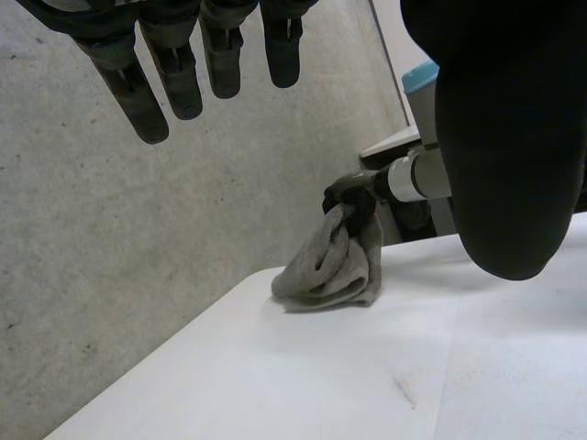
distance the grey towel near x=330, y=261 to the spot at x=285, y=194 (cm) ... 63
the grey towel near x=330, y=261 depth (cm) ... 56
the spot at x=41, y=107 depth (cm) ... 61
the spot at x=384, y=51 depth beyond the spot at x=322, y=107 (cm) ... 88
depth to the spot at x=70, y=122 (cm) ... 64
